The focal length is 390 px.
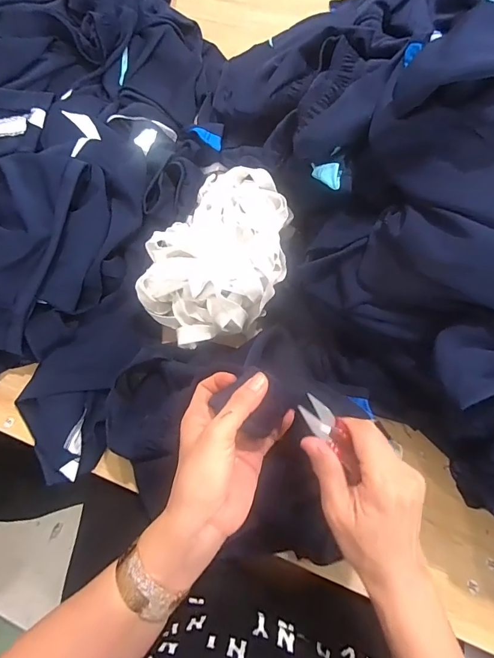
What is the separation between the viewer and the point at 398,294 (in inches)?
16.28

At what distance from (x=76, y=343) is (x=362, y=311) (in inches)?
14.54

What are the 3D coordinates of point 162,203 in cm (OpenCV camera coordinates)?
(-11.3, -17.0, 49.5)

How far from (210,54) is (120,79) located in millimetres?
261

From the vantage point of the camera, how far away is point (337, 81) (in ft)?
1.383

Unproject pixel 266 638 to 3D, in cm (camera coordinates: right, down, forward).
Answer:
(1.5, 26.8, 39.7)

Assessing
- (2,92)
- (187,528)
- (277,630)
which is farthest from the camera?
(2,92)

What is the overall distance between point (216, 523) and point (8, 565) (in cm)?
116.3

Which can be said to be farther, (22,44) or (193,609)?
(22,44)

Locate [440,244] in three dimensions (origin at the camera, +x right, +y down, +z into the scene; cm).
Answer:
(17.2, -7.8, 35.0)

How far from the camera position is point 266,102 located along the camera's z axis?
0.473 m

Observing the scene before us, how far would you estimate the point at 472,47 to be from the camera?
0.304 meters

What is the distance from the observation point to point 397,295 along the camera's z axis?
0.415 meters

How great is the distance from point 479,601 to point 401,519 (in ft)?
0.765

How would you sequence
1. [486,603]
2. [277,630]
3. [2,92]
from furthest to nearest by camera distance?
[2,92]
[486,603]
[277,630]

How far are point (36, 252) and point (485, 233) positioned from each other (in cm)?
47.2

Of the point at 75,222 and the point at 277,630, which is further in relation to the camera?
the point at 75,222

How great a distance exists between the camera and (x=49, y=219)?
0.449 m

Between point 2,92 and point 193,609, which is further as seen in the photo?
point 2,92

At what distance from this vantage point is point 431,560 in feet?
1.526

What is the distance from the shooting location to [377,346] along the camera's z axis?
1.528 ft

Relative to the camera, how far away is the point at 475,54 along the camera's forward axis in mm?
301

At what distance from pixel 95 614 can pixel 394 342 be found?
0.360 metres
